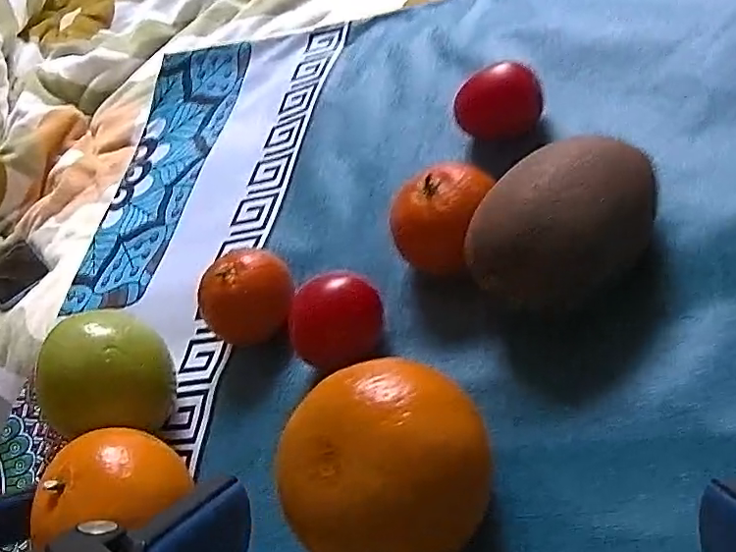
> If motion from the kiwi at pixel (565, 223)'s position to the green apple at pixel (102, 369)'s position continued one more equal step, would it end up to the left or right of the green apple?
Left
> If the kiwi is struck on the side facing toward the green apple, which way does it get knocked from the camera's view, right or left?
Right
